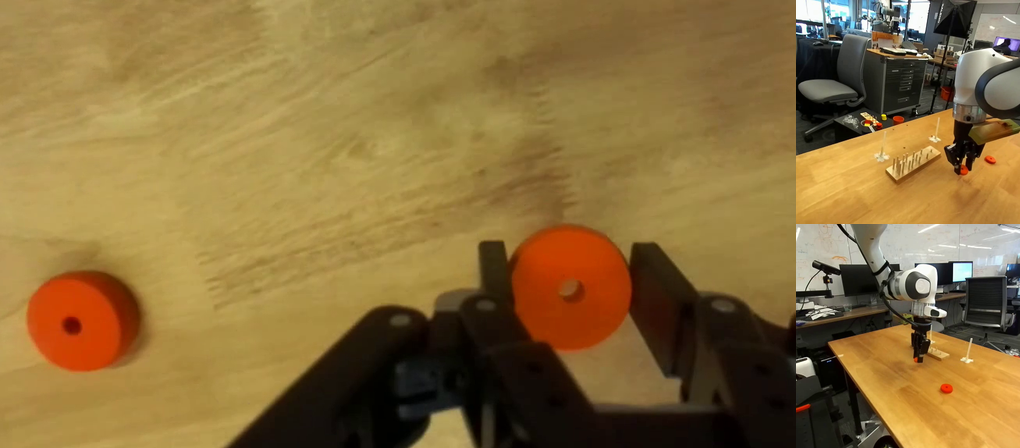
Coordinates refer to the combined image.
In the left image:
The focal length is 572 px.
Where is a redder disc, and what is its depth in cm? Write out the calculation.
Position in the image: (92, 320)
Edges: (84, 271), (84, 371)
Size in pixels = 371 - 271 = 100 px
Real size ≈ 3.7 cm
Depth = focal length × real size / size in pixels = 572 × 3.7 / 100 = 21.2 cm
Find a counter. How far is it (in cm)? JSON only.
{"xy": [353, 125], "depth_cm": 19.4}
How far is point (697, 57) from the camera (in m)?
0.182
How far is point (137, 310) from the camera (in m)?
0.211
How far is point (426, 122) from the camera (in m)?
0.192
